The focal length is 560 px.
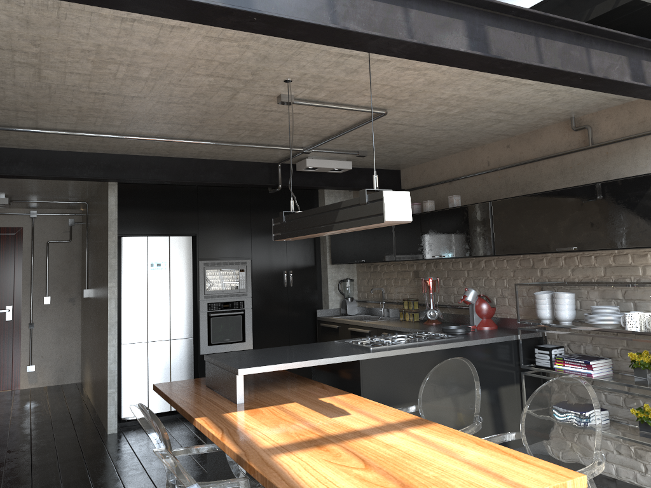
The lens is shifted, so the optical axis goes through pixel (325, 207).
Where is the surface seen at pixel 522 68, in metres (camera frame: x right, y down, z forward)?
(0.82, -0.57, 2.33)

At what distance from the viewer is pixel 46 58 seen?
8.50 ft

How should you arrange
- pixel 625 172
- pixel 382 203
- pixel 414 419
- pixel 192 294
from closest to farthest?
pixel 382 203
pixel 414 419
pixel 625 172
pixel 192 294

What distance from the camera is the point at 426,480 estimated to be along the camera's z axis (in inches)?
75.6

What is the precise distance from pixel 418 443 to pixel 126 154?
3411mm

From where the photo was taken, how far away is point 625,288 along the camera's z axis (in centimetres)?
368

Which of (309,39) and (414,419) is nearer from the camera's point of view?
(309,39)

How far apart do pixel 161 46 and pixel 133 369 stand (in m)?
4.04

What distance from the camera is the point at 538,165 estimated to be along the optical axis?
4347 mm

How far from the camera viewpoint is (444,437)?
7.83ft

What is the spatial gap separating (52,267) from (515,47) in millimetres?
7503

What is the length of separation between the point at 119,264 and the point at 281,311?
1.83m

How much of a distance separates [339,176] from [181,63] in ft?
9.96

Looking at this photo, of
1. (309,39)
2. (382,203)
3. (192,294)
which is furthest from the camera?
(192,294)

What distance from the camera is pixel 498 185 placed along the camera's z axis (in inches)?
186

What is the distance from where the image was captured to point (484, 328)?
14.9 feet

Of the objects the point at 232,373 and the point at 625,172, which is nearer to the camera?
the point at 232,373

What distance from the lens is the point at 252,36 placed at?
2.43 metres

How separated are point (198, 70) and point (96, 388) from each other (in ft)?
15.3

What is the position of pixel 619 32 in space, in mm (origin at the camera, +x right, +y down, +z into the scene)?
(1350, -803, 2583)

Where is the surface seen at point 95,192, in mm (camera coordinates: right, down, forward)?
(-2731, -181, 6667)

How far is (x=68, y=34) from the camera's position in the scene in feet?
7.69

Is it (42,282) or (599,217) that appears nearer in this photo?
(599,217)
